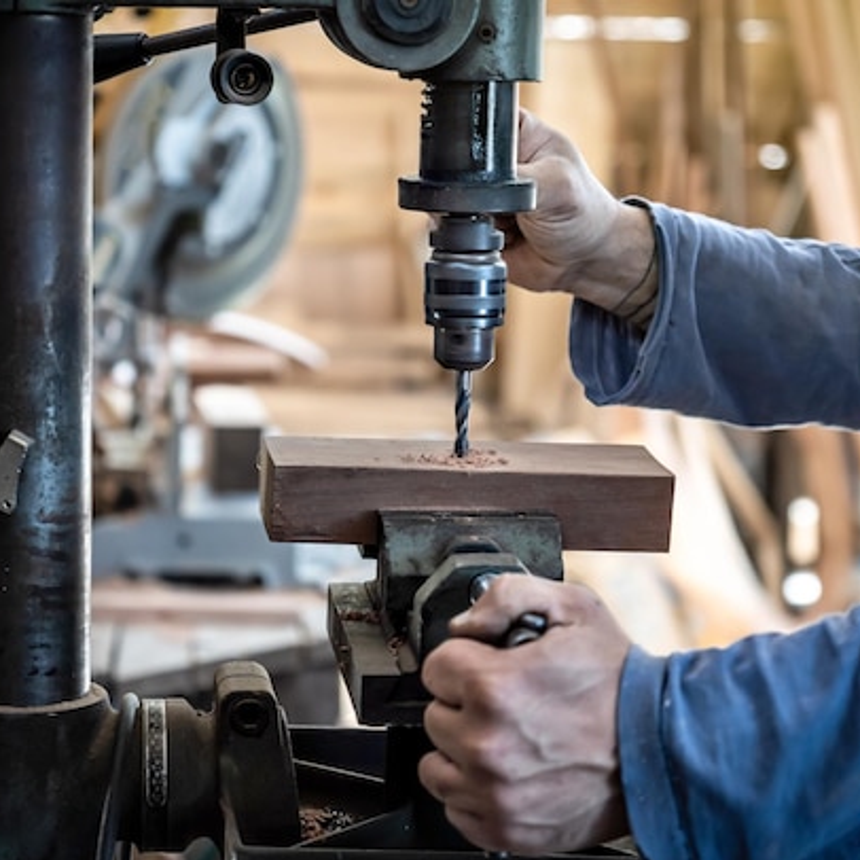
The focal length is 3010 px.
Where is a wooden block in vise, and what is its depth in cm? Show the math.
Location: (462, 488)
Edges: (263, 484), (670, 496)
Size in the image = √((670 − 263)² + (496 − 484)²) = 407 px
Physical size ≈ 23.1 cm
Depth = focal length × physical size ÷ size in the image = 3010 × 23.1 ÷ 407 = 170.8 cm
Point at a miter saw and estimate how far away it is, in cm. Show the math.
Location: (170, 295)
Edges: (166, 575), (200, 49)
Size in the image = √((200 − 166)² + (575 − 49)²) = 527 px
Physical size ≈ 61.5 cm
Depth = focal length × physical size ÷ size in the image = 3010 × 61.5 ÷ 527 = 351.3 cm
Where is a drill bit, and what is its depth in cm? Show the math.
Location: (462, 414)
Edges: (462, 371), (462, 456)
Size in the image = 456 − 371 = 85 px
Physical size ≈ 5.1 cm
Depth = focal length × physical size ÷ size in the image = 3010 × 5.1 ÷ 85 = 180.6 cm
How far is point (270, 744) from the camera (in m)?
1.680
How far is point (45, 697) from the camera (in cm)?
168.2
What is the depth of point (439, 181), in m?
1.708
